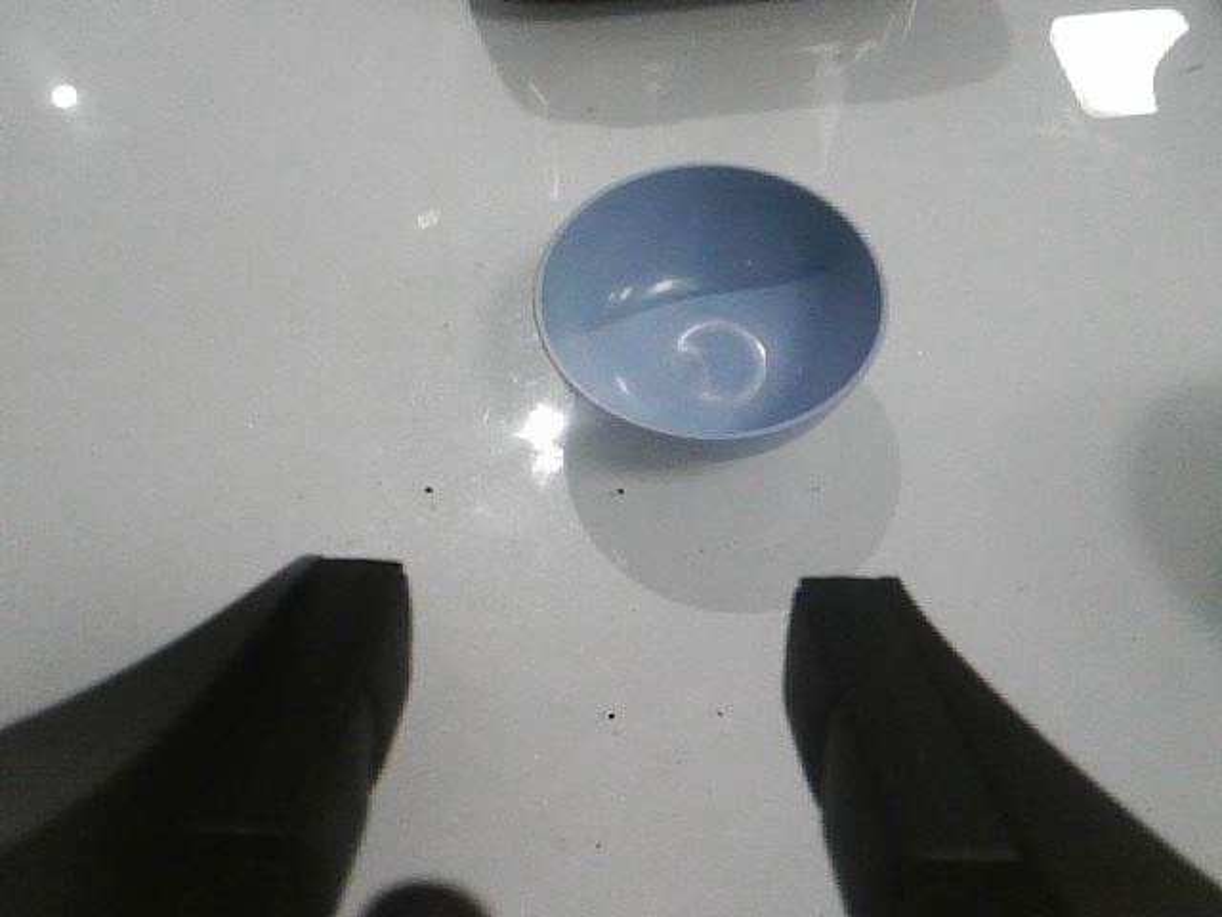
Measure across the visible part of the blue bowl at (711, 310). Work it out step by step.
Physical size ≈ 13.1 cm
Opposite edges: (535, 302), (883, 302)
Apparent size = 883 - 535 = 348 px
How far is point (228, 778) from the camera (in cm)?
7.9
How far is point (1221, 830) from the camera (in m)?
0.30
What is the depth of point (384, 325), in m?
0.42
